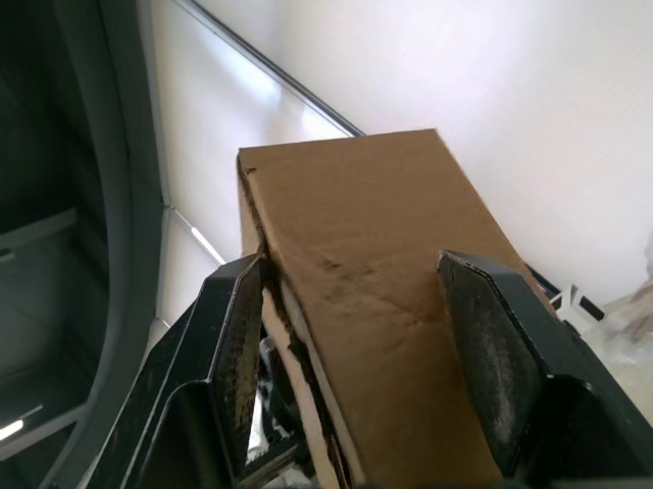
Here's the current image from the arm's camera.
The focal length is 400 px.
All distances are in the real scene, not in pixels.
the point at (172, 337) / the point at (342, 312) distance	0.04 m
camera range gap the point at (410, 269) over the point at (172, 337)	0.04 m
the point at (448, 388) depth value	0.09 m
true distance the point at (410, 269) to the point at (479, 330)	0.03 m
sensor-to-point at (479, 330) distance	0.08 m
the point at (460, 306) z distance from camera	0.09 m
